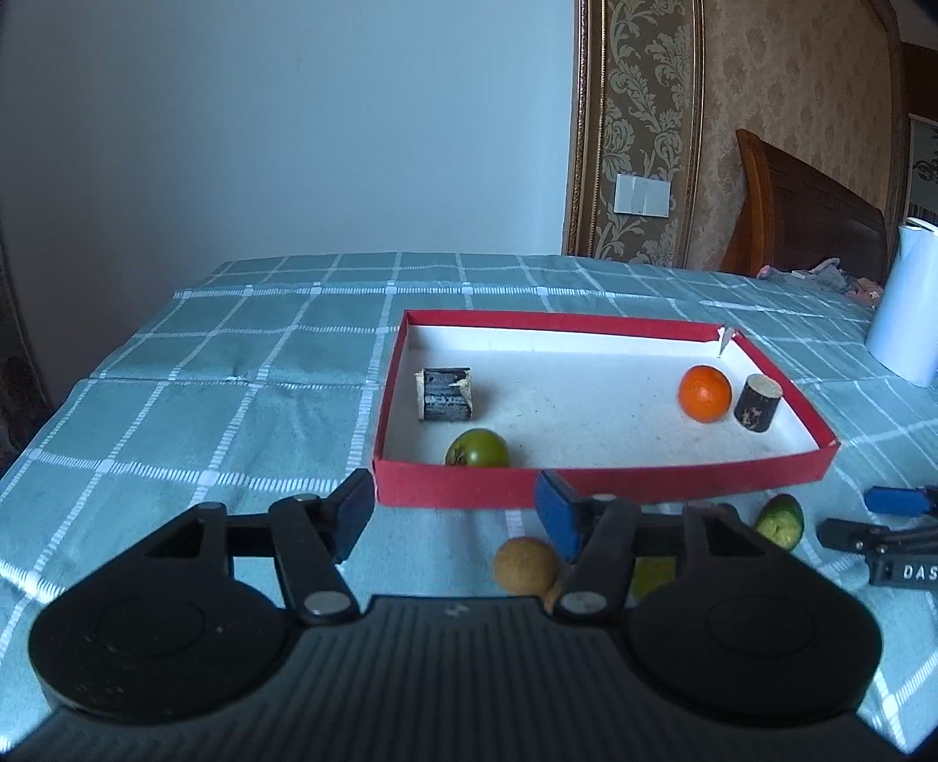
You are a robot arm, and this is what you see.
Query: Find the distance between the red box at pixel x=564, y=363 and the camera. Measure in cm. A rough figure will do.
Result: 36
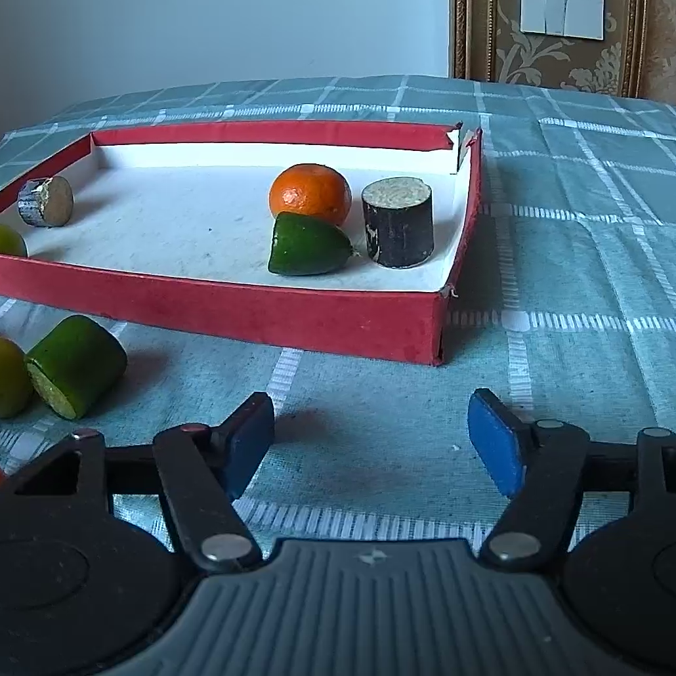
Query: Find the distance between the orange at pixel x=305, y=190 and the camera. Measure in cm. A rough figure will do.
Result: 25
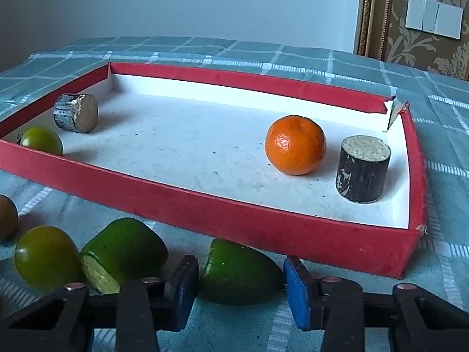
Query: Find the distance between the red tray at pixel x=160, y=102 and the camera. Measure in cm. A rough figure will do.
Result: 34
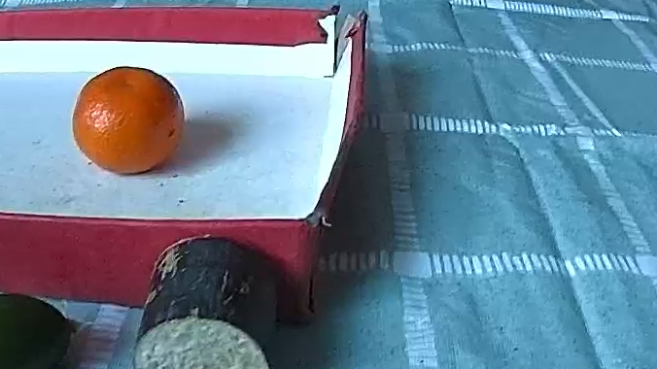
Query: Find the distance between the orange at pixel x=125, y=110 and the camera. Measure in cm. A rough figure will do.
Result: 27
